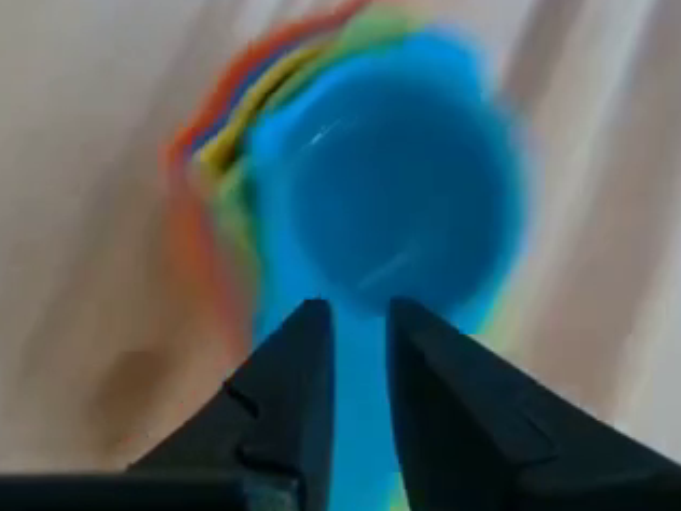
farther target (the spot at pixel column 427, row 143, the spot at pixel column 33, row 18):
the spot at pixel column 33, row 18
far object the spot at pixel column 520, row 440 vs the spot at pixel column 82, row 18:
the spot at pixel column 82, row 18
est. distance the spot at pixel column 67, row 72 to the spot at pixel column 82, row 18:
1.7 cm
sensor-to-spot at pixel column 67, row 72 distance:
19.3 cm
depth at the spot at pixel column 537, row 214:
24.4 cm
